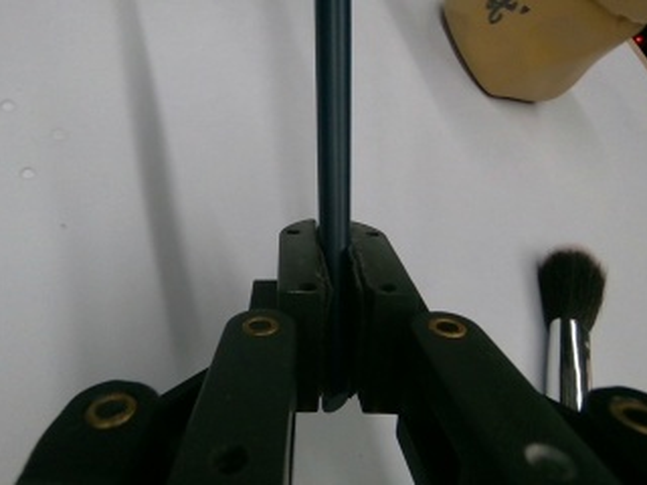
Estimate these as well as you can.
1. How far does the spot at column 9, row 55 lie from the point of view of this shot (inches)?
~4.7 inches
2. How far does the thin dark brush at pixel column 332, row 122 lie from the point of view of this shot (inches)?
~3.1 inches
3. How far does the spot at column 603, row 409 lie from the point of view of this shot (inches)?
~2.3 inches
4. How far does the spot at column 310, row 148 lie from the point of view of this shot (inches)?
~6.3 inches
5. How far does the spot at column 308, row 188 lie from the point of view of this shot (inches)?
~6.0 inches
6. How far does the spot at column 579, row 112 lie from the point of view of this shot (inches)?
~10.9 inches
